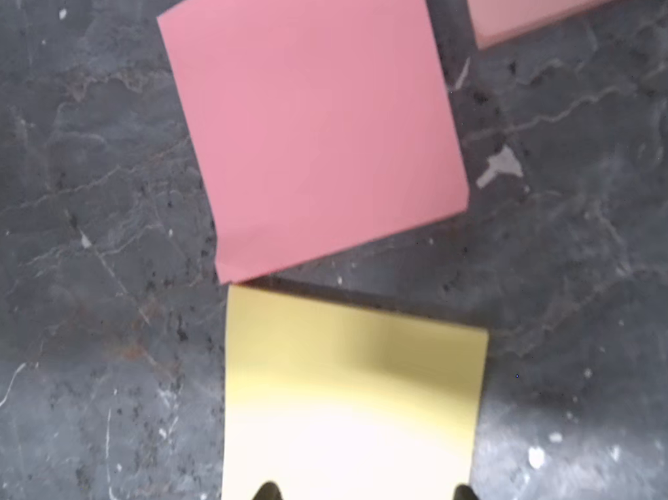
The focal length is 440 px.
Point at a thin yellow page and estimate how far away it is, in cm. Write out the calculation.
Location: (352, 387)
Edges: (225, 432), (469, 467)
Apparent size = √((469 − 225)² + (467 − 432)²) = 246 px
Physical size ≈ 7.9 cm
Depth = focal length × physical size / apparent size = 440 × 7.9 / 246 = 14.1 cm
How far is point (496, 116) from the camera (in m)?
0.11
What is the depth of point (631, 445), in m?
0.11
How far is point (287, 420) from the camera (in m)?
0.14
